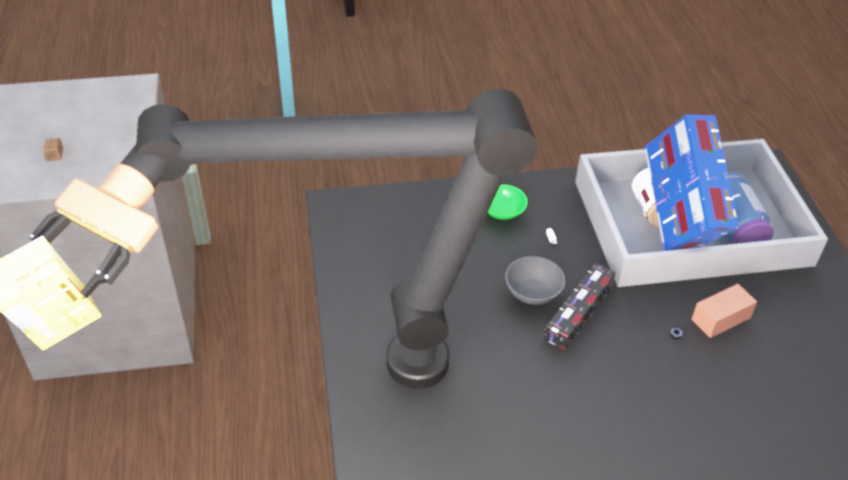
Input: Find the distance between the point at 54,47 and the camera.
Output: The image puts the point at 54,47 at a depth of 3.91 metres.
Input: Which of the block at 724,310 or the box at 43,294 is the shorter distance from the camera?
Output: Between the block at 724,310 and the box at 43,294, the one that comes first in depth is the box.
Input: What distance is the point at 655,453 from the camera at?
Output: The z-distance from the camera to the point at 655,453 is 1.54 metres.
